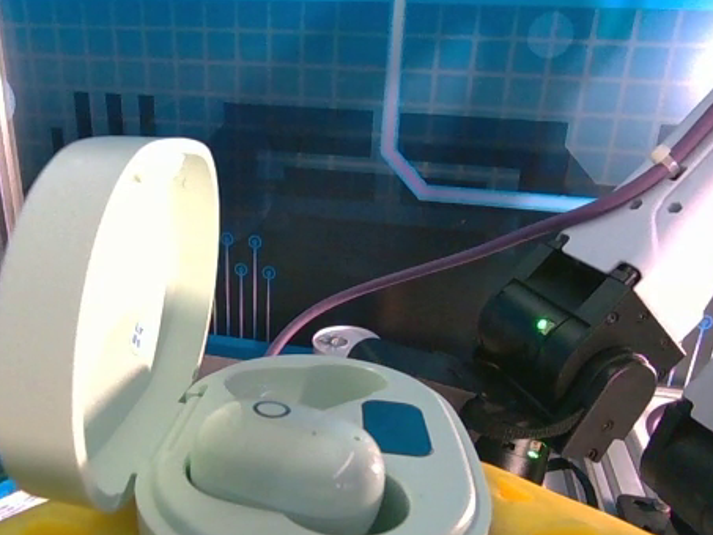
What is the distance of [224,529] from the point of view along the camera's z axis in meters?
0.064

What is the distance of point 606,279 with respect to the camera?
0.294m

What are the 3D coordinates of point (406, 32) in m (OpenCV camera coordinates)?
(0.051, -0.244, 0.644)

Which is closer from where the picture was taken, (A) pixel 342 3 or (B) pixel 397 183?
(A) pixel 342 3

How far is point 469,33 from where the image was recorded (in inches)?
25.09

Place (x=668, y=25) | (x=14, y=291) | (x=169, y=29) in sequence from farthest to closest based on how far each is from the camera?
(x=169, y=29) → (x=668, y=25) → (x=14, y=291)

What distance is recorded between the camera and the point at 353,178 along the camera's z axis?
2.315 feet

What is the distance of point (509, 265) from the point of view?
712 millimetres

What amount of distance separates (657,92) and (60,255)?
2.233ft

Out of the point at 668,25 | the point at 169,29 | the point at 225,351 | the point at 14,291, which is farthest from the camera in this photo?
the point at 225,351

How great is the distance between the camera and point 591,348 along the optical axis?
0.914 feet

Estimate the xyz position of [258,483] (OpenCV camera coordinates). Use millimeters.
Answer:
(-11, 24, 68)

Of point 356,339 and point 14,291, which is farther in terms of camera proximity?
point 356,339

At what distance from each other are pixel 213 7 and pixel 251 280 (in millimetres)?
322

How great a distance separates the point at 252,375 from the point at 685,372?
29.32 inches

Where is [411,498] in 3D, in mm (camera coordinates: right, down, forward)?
(6, 27, 71)

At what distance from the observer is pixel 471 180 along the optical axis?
687 millimetres

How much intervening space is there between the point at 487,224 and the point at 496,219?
11mm

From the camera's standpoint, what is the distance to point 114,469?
7.4 centimetres

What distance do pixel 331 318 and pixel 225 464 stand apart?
703 millimetres

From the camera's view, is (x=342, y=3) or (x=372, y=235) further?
(x=372, y=235)

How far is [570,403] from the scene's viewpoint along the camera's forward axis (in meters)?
0.281

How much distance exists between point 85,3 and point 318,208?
1.169 ft
